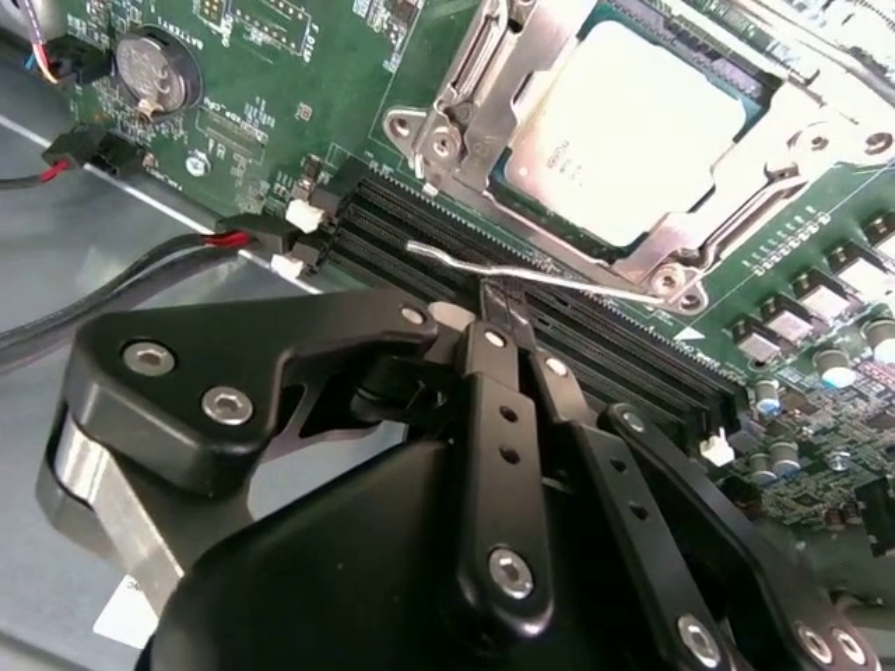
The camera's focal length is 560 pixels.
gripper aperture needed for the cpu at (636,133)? 4.2 centimetres
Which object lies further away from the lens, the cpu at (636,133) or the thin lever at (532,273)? the thin lever
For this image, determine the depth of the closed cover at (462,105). 13.2 centimetres
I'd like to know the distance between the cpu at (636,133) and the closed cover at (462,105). 4.1 centimetres
